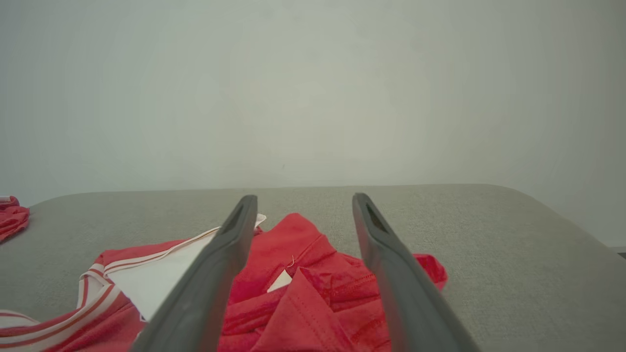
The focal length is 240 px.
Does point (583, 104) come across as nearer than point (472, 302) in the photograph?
No

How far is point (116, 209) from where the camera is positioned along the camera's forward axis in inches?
16.68

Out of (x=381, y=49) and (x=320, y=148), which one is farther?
(x=320, y=148)

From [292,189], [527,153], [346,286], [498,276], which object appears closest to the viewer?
[346,286]

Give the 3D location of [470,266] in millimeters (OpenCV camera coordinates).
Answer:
(171, 77, 259)

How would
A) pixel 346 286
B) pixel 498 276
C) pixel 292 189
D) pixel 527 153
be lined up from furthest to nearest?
1. pixel 527 153
2. pixel 292 189
3. pixel 498 276
4. pixel 346 286

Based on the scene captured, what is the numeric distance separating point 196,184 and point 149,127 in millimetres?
186

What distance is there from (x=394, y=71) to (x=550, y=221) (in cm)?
40.2

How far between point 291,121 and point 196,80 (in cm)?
24.8

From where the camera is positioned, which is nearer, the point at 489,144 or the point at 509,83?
the point at 509,83

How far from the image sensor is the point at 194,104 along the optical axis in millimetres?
597

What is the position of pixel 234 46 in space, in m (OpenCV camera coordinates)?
(-0.179, -0.336, 0.536)

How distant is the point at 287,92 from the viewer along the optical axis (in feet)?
1.86

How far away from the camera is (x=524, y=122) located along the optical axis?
539 mm

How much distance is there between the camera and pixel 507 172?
0.59 metres

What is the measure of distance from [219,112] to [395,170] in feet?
1.54

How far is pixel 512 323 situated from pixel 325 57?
1.804ft

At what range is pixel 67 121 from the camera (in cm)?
63.8

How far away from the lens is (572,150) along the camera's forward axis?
54.7cm

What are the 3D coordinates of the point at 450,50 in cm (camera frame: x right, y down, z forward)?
(28.9, -30.7, 50.0)

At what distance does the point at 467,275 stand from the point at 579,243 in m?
0.18

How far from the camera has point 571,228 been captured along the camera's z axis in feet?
1.07

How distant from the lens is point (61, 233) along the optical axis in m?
0.35
